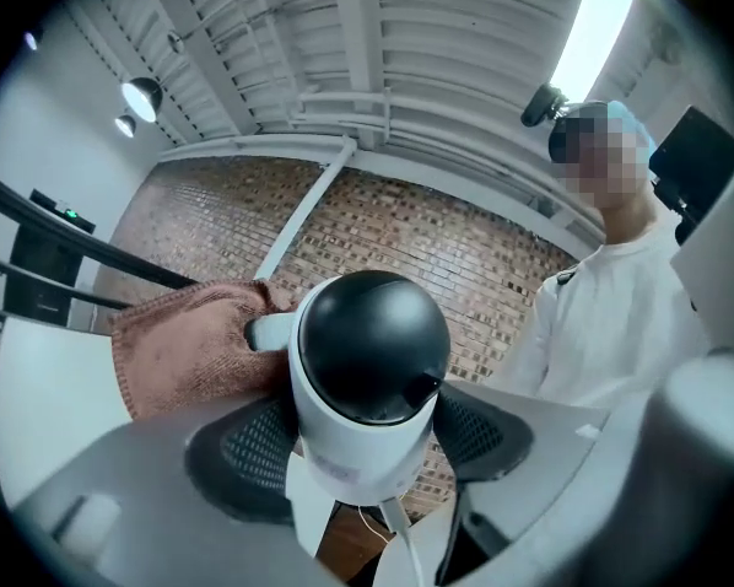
<question>Work out how far point x=313, y=259 is from the camera's viewpoint.
a: 0.6 m
b: 2.5 m
c: 1.3 m
d: 0.3 m</question>
<answer>c</answer>
<question>Next: point x=401, y=162 or point x=307, y=202, which is closer to the camera?
a: point x=401, y=162
b: point x=307, y=202</question>
<answer>b</answer>
<question>What depth does the camera see point x=388, y=162 at?
a: 0.3 m
b: 1.4 m
c: 0.1 m
d: 0.7 m</question>
<answer>b</answer>
<question>Compare the depth of point x=222, y=256 and point x=215, y=152; which is closer to the camera?
a: point x=222, y=256
b: point x=215, y=152</question>
<answer>a</answer>
<question>Point x=432, y=128 — depth?
a: 0.6 m
b: 1.0 m</question>
<answer>b</answer>
